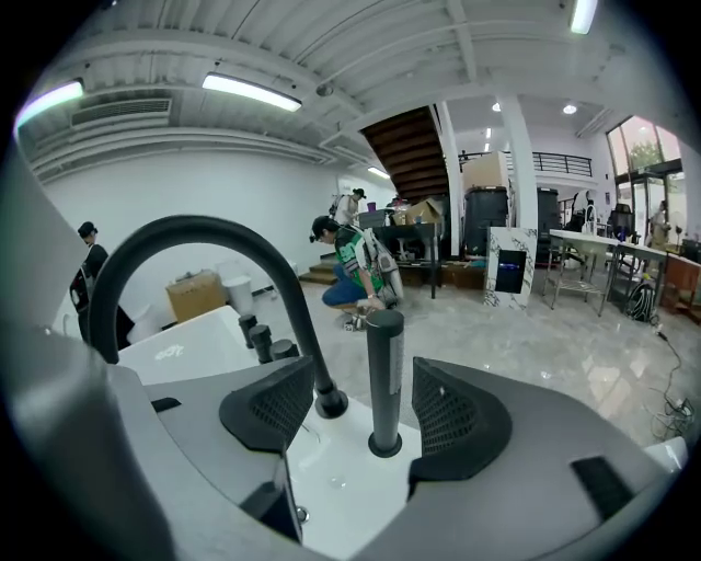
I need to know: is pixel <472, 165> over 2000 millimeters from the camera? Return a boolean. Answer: true
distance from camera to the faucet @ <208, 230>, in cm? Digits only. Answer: 9.8
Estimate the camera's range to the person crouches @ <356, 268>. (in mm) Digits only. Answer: 1312
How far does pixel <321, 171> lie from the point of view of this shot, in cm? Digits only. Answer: 359.3
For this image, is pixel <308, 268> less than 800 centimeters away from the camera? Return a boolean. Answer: true
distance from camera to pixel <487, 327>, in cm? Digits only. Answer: 118.9
